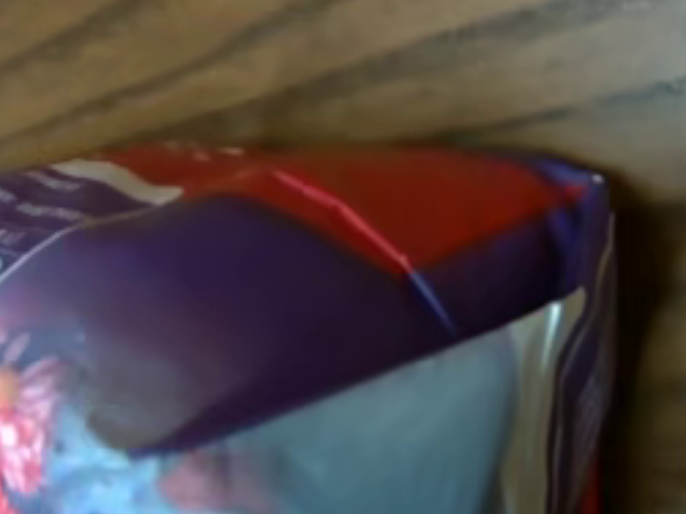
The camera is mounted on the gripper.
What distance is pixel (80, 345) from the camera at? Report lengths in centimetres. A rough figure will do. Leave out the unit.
6
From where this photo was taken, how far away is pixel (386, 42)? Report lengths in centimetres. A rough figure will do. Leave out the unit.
9
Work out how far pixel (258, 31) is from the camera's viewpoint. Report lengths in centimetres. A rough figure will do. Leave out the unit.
10
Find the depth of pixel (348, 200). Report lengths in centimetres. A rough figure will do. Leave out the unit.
7
